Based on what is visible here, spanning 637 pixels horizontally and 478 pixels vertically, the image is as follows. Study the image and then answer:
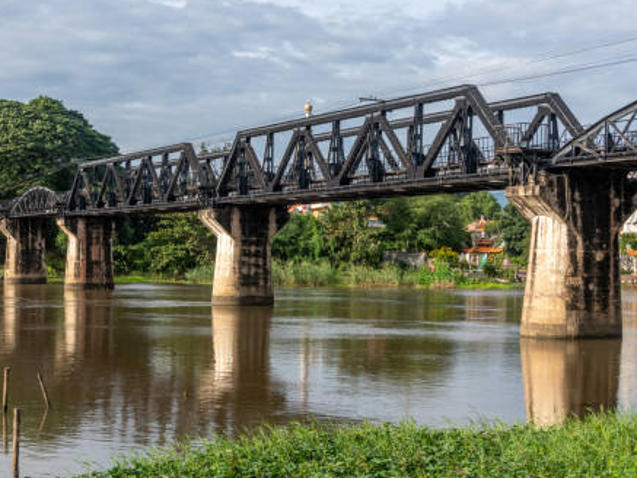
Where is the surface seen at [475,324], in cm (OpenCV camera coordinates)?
(1050, 569, 6234)

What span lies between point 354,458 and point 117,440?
7.66m

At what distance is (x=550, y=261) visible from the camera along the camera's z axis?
46.3m

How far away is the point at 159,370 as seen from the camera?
35984 mm

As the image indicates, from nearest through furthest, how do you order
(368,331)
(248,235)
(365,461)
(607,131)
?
(365,461)
(607,131)
(368,331)
(248,235)

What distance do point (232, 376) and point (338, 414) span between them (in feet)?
29.7

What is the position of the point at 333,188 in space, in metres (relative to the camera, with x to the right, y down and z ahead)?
(1.01, -3.48, 64.63)

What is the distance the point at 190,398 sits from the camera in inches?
1147

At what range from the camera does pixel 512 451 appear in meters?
17.0

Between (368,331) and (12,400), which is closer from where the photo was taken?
(12,400)

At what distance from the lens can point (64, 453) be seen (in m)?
21.1

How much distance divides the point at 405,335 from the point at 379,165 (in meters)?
14.9

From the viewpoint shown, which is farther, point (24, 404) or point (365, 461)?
point (24, 404)

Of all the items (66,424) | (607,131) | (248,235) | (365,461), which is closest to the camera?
(365,461)

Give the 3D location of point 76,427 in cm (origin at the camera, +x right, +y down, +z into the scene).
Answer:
(-619, 483, 2412)

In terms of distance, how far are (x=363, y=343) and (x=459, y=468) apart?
31608mm

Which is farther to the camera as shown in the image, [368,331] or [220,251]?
[220,251]

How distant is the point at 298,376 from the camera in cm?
3495

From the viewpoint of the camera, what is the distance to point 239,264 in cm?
7626

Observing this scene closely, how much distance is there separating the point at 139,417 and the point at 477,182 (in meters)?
30.7

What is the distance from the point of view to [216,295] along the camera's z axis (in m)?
76.1

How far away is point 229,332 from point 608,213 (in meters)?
21.6

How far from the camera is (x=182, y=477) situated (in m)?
16.7
